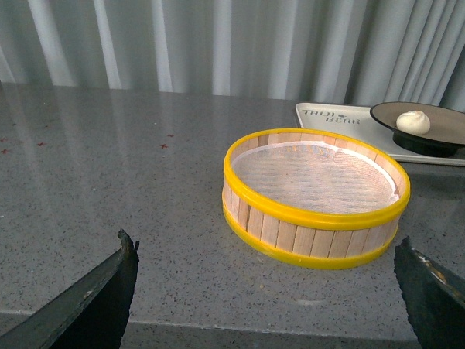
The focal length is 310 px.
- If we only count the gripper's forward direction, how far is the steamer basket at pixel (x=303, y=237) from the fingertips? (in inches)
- 6.2 inches along the approach axis.
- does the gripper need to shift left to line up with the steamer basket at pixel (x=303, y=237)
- No.
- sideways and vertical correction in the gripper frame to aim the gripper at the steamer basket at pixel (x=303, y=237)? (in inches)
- Move the gripper 2.2 inches to the right and 4.7 inches down.
